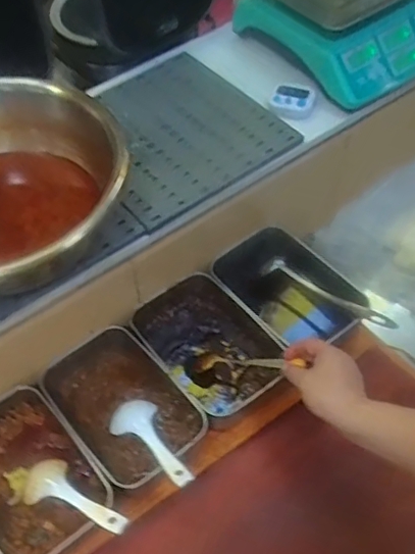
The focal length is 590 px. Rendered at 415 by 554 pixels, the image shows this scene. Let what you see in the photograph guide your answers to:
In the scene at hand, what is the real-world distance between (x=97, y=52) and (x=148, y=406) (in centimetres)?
64.1

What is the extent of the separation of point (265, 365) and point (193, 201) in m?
0.251

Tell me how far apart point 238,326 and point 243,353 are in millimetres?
59

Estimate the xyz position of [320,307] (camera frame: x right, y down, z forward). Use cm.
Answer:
(18.3, 5.1, 97.6)

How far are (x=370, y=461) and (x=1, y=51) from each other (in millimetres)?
767

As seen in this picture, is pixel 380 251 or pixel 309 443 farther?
pixel 380 251

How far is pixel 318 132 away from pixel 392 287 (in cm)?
30.4

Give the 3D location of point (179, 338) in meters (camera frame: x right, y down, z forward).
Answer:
(-0.042, 0.094, 0.897)

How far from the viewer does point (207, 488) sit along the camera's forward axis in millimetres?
758

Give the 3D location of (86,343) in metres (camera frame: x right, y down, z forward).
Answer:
(-0.179, 0.098, 0.859)

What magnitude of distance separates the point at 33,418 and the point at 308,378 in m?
0.386

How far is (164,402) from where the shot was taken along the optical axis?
0.847 meters

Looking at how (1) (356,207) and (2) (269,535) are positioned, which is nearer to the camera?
(2) (269,535)

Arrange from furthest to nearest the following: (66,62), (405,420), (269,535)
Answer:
(66,62) → (269,535) → (405,420)

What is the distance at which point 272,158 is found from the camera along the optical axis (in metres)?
0.899

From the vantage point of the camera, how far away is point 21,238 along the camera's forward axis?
0.733 meters

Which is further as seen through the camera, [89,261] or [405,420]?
[89,261]

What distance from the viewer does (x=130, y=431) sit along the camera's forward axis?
770 millimetres

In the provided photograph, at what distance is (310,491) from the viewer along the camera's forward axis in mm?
752

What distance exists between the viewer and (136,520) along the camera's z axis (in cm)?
74.0

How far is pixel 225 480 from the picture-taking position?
762 mm

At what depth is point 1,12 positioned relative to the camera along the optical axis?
84.0cm

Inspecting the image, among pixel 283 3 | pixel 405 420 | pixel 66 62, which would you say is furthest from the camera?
pixel 66 62
